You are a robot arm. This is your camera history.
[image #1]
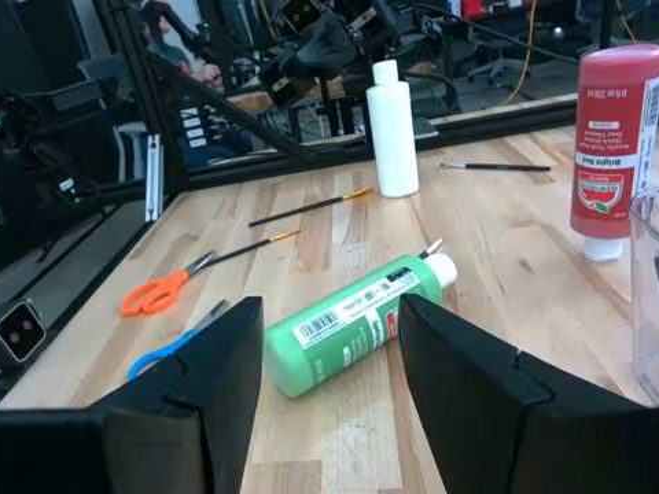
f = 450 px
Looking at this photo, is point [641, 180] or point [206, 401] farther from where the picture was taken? Point [641, 180]
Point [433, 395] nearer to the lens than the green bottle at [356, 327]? Yep
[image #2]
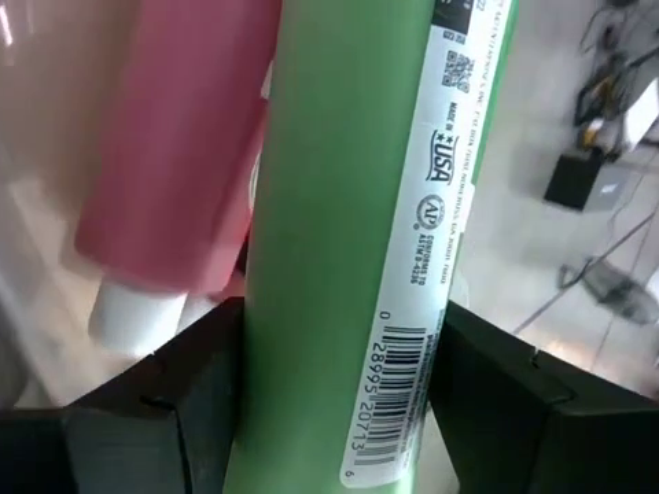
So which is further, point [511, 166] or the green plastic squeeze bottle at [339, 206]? Point [511, 166]
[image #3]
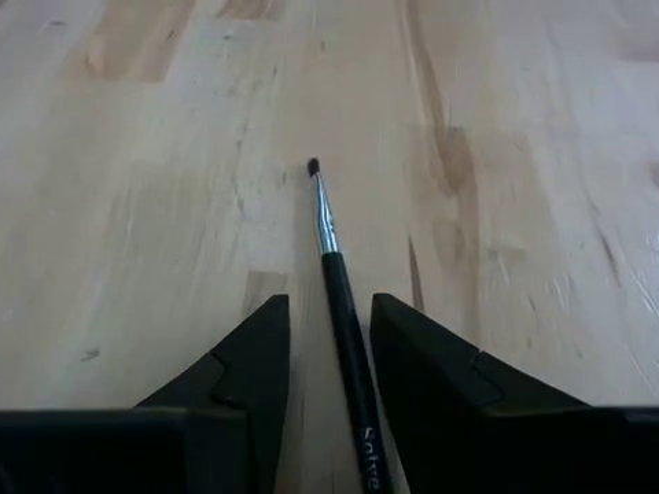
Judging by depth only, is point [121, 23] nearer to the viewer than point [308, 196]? Nope
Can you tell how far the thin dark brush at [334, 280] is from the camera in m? Approximately 0.107 m
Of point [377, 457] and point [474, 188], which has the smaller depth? Point [377, 457]
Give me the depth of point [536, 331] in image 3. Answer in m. Approximately 0.107 m
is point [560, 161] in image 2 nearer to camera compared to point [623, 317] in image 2 Yep
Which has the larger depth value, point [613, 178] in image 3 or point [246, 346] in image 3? Point [613, 178] in image 3
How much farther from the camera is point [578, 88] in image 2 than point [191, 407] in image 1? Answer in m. 2.324 m
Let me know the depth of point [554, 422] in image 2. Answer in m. Approximately 0.059 m
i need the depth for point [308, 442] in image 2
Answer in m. Approximately 0.084 m
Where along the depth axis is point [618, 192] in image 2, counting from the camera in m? Approximately 2.872 m
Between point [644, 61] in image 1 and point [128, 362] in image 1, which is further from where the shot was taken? Point [128, 362] in image 1
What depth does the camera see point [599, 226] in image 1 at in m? Approximately 0.359 m
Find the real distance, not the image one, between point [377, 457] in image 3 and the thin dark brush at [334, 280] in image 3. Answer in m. Approximately 0.039 m
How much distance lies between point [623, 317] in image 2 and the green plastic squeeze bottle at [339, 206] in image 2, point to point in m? Approximately 3.797 m
